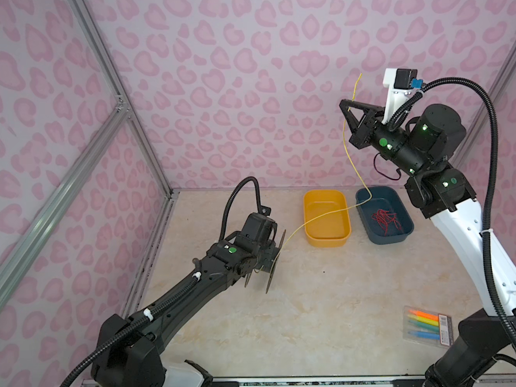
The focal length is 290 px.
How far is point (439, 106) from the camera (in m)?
0.456
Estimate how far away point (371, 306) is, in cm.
90.8
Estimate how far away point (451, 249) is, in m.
1.032
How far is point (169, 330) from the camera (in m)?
0.454
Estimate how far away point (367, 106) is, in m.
0.536
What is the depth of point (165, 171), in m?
1.203
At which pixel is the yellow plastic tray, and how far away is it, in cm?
(326, 216), 78.2 cm
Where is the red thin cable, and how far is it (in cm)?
(383, 217), 107.7 cm
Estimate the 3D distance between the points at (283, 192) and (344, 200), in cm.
26.6
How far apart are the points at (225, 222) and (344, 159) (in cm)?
68.7
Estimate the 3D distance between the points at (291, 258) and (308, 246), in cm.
8.2
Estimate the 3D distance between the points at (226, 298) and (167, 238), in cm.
34.9
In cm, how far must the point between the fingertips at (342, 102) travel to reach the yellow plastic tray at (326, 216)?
30.5
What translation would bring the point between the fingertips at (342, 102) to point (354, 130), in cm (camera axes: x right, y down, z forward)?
2.0, 6.1, -1.8
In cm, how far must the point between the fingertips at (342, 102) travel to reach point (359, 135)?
9.8
